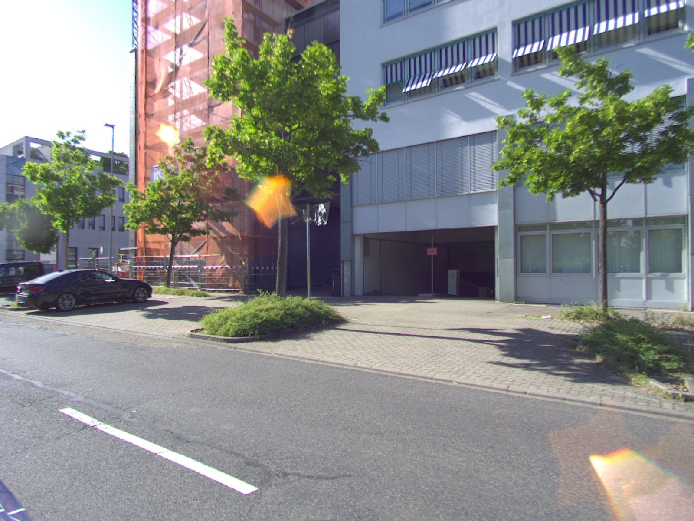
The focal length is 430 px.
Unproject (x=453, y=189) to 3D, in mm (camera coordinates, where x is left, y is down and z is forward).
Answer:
(-4153, -2694, 17183)

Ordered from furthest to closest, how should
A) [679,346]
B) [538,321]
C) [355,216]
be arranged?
[355,216] > [538,321] > [679,346]

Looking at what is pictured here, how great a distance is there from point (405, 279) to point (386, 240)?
9.77ft

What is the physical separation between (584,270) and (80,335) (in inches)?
602

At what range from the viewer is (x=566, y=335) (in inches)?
364

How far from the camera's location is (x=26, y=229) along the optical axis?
2876cm

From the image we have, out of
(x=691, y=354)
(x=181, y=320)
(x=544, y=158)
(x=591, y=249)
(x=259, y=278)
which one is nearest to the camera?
(x=691, y=354)

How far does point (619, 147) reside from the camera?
37.0ft

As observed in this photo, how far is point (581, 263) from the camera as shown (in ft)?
49.6

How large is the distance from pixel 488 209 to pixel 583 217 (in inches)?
122

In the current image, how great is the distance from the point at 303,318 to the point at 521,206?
31.9ft

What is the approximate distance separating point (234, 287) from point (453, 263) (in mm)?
15520

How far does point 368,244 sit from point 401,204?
10.2 ft

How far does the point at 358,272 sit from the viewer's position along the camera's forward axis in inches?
785

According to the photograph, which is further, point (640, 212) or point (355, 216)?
point (355, 216)

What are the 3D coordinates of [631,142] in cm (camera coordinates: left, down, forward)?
(-704, -286, 1115)

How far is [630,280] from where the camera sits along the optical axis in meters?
14.3

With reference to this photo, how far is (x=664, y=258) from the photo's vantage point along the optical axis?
14071 millimetres

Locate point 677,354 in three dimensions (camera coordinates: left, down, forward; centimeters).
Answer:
(-452, 125, 620)

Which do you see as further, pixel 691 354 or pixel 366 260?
pixel 366 260

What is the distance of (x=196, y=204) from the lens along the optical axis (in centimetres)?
2219

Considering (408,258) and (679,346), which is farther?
(408,258)

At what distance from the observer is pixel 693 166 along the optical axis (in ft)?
43.2
